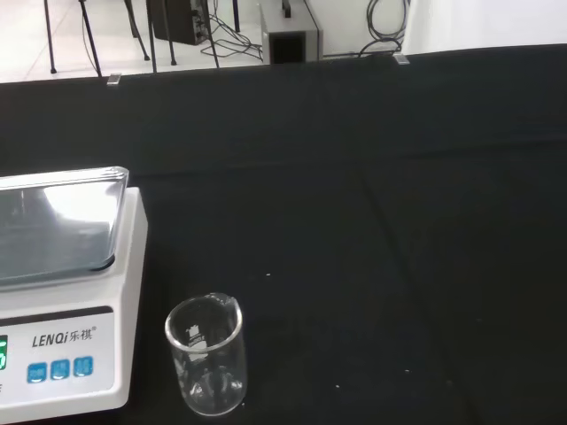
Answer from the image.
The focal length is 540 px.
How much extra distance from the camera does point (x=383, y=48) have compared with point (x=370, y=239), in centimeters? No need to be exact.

199 cm

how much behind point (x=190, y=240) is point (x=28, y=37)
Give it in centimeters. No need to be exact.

253 cm

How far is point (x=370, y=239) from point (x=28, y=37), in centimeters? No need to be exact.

314 cm

